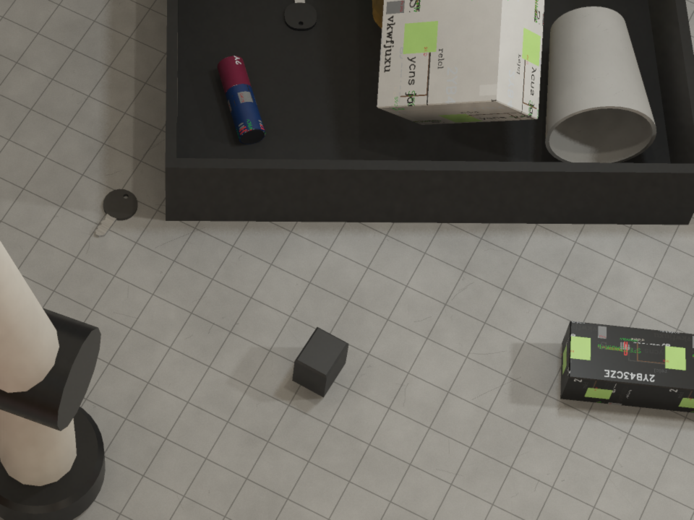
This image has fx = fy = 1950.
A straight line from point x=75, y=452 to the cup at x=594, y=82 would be 47 cm long.
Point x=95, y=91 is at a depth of 151 cm.
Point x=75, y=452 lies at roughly 132 cm from the camera.
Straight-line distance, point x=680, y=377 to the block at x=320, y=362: 26 cm.
